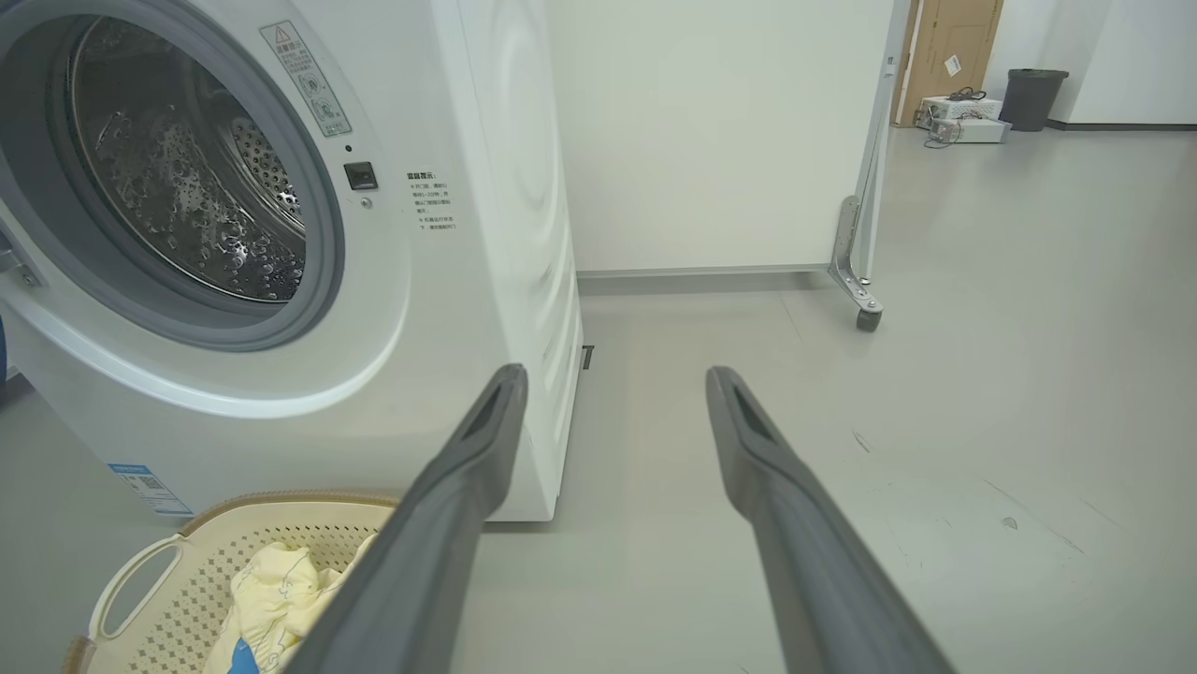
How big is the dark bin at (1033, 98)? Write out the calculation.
Actual span ≈ 23.9 cm
Edges: (1006, 93), (1053, 103)
Span in pixels = √((1053 - 1006)² + (103 - 93)²) = 48 px
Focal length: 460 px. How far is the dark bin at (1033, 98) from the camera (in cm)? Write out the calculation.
Depth = focal length × actual span / span in pixels = 460 × 23.9 / 48 = 229.0 cm
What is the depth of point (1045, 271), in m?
1.118
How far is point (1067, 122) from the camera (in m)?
2.224
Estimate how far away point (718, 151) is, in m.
0.918
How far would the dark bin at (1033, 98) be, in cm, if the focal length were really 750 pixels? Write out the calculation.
Depth = focal length × actual span / span in pixels = 750 × 23.9 / 48 = 373.4 cm
